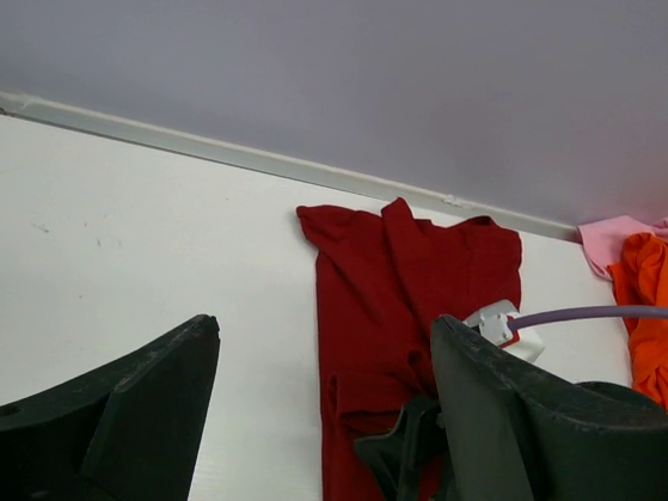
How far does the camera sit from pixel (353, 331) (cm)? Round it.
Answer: Around 50 centimetres.
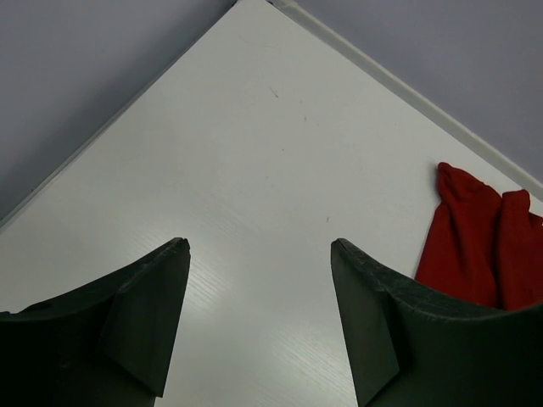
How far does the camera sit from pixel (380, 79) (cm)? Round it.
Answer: Around 52 centimetres.
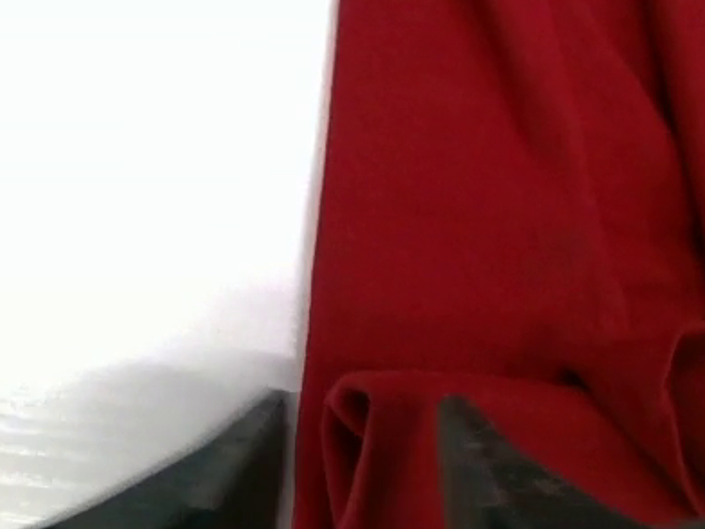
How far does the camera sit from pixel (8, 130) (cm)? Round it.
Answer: Around 18 centimetres.
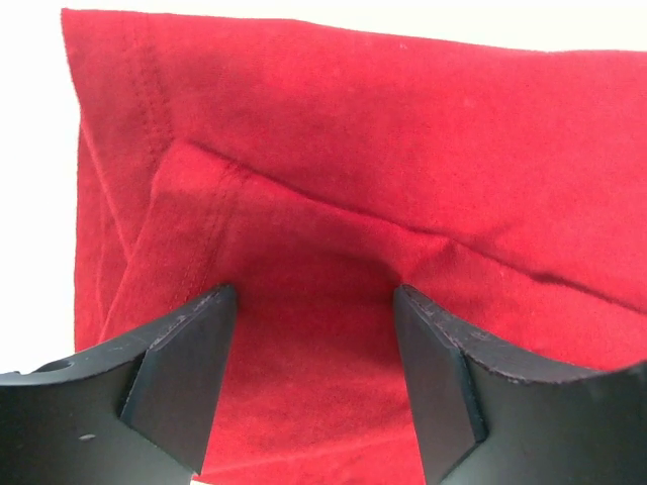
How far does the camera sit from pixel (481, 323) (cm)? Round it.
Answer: Around 15 centimetres.
